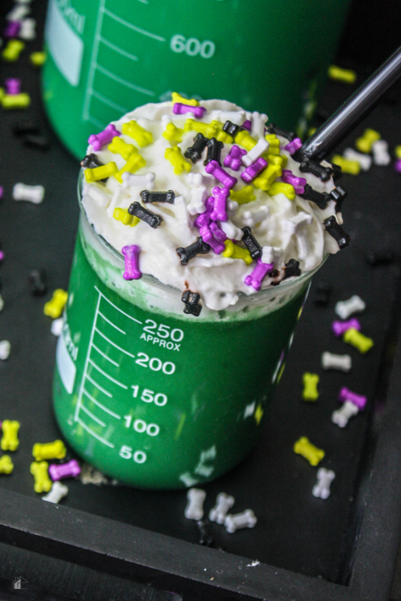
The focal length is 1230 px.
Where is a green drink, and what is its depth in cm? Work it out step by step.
Position in the image: (138, 304)
Edges: (144, 485), (222, 103)
Size in pixels = sqrt((222 - 144)**2 + (485 - 103)**2) = 390 px
Real size ~ 12.0 cm
Depth = focal length * real size / size in pixels = 1230 * 12.0 / 390 = 37.8 cm
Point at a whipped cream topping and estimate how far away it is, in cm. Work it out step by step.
Position in the image: (181, 215)
Edges: (87, 152), (336, 251)
Size in pixels = sqrt((336 - 87)**2 + (251 - 152)**2) = 268 px
Real size ~ 8.0 cm
Depth = focal length * real size / size in pixels = 1230 * 8.0 / 268 = 36.7 cm
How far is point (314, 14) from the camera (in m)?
0.457
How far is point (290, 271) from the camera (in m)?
0.363
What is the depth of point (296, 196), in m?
0.381
